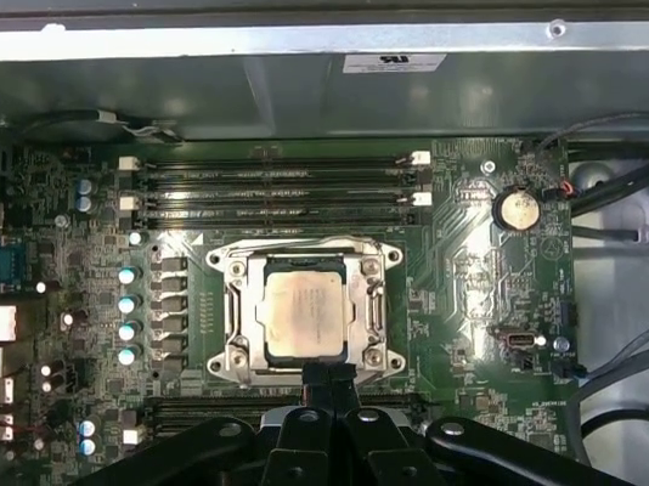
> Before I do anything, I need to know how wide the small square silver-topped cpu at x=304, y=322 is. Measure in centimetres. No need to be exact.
4cm
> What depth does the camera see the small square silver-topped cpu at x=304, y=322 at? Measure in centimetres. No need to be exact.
About 24cm from the camera.
